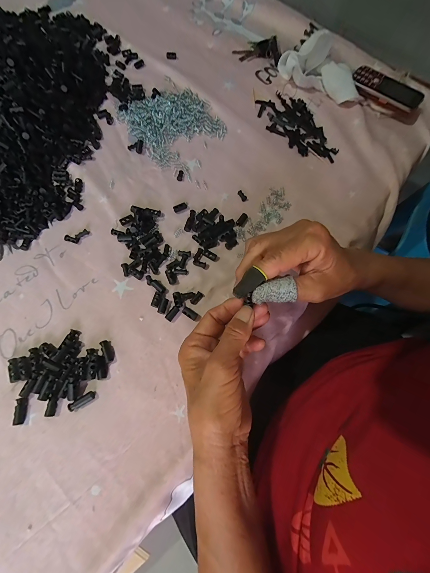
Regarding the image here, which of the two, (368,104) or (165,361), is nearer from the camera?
(165,361)

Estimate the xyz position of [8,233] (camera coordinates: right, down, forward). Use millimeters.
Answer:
(-268, -68, 314)

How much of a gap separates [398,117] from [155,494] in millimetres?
640

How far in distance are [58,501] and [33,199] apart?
0.343 m

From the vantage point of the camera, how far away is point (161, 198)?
0.349 m

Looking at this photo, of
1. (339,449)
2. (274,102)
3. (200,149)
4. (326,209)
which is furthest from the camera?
(274,102)

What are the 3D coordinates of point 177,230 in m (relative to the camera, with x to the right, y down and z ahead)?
(-0.051, -0.076, 0.328)

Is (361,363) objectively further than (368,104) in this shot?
No

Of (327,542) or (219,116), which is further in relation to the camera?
(219,116)

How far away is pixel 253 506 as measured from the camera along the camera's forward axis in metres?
0.200

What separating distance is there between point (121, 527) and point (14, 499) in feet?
0.328

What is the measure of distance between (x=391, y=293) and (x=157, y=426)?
29.0cm

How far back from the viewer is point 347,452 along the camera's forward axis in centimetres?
18.4

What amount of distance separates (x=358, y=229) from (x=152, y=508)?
409 millimetres

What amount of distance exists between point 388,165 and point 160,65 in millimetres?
439

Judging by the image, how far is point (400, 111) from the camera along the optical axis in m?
0.409

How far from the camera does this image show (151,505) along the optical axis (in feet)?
0.739

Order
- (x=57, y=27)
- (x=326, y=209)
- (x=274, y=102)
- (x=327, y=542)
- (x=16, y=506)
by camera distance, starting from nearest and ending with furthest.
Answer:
(x=327, y=542), (x=16, y=506), (x=326, y=209), (x=274, y=102), (x=57, y=27)

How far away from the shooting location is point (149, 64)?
1.489 feet

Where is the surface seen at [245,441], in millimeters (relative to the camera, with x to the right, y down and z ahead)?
(26, 132, 206)

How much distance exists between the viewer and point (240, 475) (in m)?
0.198

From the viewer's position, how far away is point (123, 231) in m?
0.322

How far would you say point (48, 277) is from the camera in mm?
297
